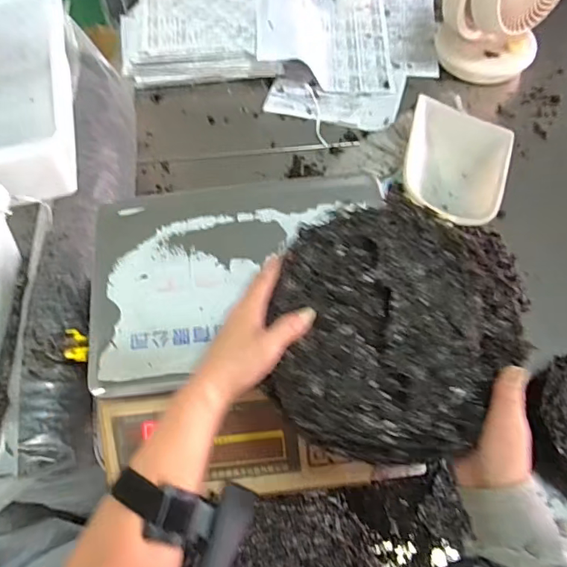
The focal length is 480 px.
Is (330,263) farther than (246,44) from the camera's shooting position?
No

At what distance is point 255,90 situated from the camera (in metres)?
1.036

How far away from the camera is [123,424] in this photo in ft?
1.493

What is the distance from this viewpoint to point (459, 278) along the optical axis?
15.32 inches

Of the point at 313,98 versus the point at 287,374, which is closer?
the point at 287,374

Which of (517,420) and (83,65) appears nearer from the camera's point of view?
(517,420)

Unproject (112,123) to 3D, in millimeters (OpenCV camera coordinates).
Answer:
(-284, -263, 796)

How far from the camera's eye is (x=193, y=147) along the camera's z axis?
0.959 metres

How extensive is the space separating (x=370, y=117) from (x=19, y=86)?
634mm

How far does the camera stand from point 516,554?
33.2 centimetres

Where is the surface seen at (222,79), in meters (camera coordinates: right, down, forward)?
(-0.133, -0.430, 1.046)

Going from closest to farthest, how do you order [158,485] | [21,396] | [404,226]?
1. [158,485]
2. [404,226]
3. [21,396]

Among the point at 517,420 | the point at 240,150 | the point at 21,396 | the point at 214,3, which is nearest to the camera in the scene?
the point at 517,420

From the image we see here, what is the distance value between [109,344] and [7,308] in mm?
209

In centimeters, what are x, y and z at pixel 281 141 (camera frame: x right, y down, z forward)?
(-0.7, -27.5, 95.9)

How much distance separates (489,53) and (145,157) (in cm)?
71.7

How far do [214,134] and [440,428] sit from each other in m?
0.781

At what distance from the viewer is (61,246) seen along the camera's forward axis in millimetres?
642

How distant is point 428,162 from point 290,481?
62.0 centimetres

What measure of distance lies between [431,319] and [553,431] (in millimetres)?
377

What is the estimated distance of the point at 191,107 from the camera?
1.016 metres

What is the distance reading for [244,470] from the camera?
18.70 inches

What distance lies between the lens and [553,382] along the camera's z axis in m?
0.650
